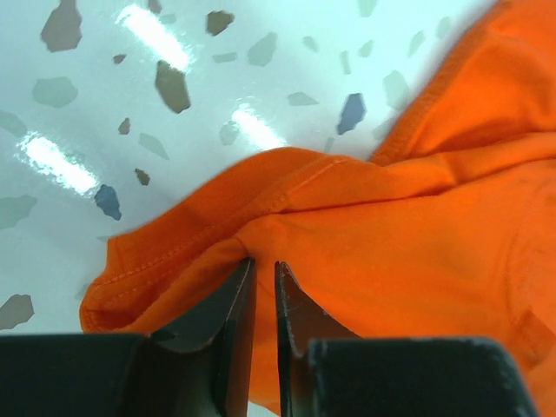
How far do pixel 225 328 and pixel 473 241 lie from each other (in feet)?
0.58

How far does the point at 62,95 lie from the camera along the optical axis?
0.427 ft

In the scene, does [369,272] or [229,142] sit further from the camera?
[369,272]

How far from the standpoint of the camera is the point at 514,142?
18.9 cm

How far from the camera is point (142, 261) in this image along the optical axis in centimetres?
15.0

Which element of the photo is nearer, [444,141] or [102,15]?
[102,15]

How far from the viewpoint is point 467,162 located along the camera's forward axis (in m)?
0.18

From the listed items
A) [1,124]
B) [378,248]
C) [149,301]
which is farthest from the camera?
[378,248]

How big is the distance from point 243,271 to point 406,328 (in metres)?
0.13

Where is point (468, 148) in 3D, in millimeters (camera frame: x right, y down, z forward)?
(104, -36, 189)

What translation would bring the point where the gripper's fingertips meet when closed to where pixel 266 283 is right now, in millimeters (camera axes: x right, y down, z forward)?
(0, 10, 13)

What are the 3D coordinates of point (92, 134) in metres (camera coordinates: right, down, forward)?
(-0.078, -0.031, 0.136)

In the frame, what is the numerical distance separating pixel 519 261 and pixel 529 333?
58 mm

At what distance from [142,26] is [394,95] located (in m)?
0.12

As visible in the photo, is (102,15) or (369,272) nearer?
(102,15)

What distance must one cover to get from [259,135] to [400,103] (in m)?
0.08

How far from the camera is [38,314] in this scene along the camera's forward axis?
14.7 centimetres

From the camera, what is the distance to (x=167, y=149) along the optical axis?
147 millimetres

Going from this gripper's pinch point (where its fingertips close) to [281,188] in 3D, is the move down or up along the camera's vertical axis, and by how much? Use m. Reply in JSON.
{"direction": "up", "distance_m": 0.035}

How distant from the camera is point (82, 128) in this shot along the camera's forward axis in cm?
13.5

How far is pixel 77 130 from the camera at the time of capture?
134mm

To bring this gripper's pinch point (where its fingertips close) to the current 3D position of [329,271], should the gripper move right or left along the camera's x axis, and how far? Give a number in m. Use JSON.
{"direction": "right", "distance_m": 0.032}

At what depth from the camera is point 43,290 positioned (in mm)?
145

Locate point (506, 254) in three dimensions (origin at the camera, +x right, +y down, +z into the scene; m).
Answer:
(0.146, 0.028, 0.220)

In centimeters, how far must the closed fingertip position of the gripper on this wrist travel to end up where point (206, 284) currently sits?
2.7

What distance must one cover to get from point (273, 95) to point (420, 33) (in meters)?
0.08

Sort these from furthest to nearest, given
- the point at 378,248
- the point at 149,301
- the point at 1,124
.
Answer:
1. the point at 378,248
2. the point at 149,301
3. the point at 1,124
